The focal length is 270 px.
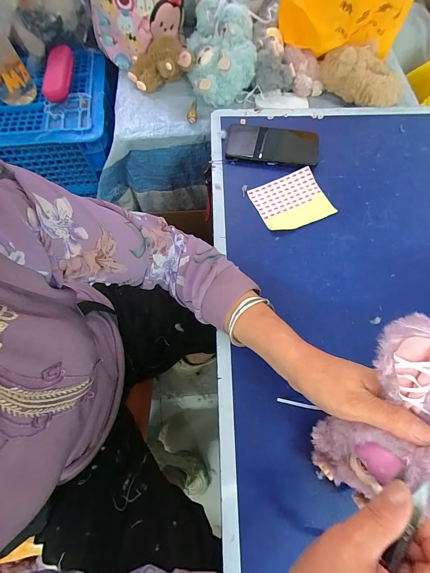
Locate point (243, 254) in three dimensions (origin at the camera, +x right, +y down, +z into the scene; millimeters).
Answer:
(44, -51, 419)

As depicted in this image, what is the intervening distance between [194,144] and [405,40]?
117.3cm

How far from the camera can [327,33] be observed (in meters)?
0.524

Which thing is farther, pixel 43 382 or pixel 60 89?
pixel 60 89

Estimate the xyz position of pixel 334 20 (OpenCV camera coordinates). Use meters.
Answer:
(0.224, -0.497, 0.499)

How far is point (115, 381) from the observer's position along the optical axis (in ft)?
1.457

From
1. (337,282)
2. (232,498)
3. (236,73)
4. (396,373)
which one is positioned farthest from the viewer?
(236,73)

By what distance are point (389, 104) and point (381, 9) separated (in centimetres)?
15.9

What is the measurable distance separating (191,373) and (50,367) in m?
0.643

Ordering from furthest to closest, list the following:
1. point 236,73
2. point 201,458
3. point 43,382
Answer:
point 201,458
point 236,73
point 43,382

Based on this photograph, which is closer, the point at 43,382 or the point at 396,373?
the point at 396,373

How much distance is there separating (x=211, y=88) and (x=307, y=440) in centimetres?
63.2

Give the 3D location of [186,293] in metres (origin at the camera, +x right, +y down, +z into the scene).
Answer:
(-0.038, 0.009, 0.353)

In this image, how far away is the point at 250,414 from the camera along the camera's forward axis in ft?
1.147

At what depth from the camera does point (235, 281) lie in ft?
1.114

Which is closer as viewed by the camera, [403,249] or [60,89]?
[403,249]

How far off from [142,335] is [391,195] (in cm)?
51.2

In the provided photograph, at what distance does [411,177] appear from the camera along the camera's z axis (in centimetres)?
48.0

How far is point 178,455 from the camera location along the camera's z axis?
746 mm

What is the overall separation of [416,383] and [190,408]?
74.0 cm

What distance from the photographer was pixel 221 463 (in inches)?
12.75

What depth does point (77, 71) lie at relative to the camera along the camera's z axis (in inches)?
22.38

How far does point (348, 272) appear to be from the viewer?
0.412m
